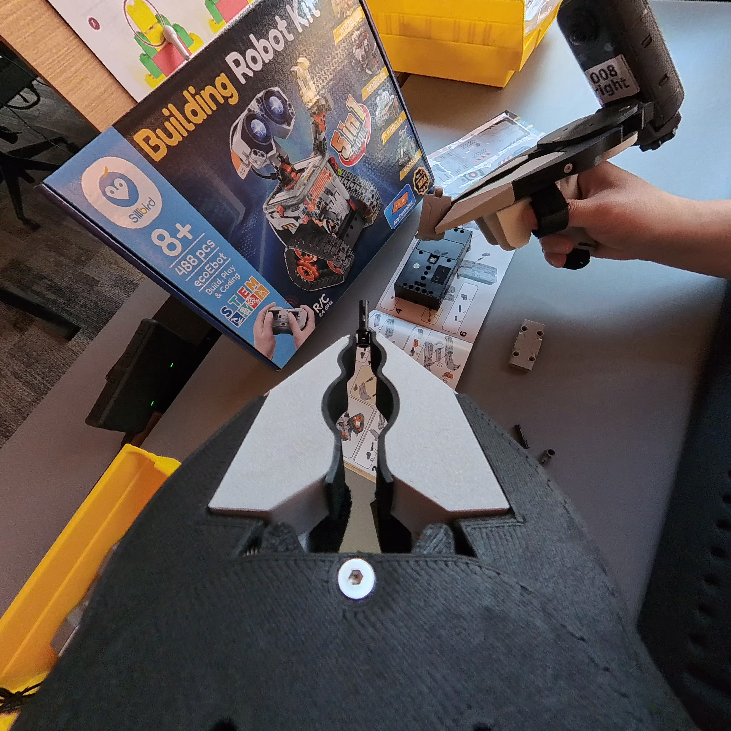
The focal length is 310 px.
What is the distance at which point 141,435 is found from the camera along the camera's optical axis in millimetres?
377

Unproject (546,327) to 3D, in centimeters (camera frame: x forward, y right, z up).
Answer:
(34.1, 20.2, 4.2)

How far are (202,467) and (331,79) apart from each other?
363 mm

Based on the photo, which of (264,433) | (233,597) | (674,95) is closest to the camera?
(233,597)

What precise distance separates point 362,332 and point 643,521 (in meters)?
0.311

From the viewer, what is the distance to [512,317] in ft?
1.151

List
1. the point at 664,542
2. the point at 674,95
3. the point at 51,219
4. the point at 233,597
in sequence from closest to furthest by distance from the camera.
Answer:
the point at 233,597 < the point at 674,95 < the point at 664,542 < the point at 51,219

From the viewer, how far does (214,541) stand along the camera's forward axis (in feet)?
0.194

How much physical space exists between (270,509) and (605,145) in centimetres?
30.4

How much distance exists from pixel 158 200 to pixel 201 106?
0.262 ft

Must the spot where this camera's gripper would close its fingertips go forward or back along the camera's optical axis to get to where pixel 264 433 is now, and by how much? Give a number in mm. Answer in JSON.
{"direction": "back", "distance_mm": 70}

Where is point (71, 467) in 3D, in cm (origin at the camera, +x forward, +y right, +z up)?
(37.1, -35.6, -12.3)

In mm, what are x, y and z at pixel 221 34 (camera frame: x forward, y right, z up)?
(234, -110, 252)

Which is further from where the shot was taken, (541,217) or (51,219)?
(51,219)

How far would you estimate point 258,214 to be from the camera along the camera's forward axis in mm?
283

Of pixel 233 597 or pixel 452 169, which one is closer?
pixel 233 597

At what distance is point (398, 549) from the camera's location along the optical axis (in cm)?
28.8

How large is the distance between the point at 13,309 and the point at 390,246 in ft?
6.914

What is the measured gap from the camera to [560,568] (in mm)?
55

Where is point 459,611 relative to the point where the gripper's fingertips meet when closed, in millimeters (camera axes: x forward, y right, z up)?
(-106, 15, -52)

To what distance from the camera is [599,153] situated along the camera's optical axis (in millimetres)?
217

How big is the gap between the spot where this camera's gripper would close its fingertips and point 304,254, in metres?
0.205

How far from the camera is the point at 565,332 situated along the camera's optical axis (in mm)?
335

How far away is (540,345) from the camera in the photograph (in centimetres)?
33.5

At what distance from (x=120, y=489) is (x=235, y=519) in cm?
28.1

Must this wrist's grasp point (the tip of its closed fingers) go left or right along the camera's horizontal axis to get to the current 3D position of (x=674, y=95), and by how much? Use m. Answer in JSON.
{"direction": "right", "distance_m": 0.225}

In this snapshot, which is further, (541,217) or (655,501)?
(655,501)
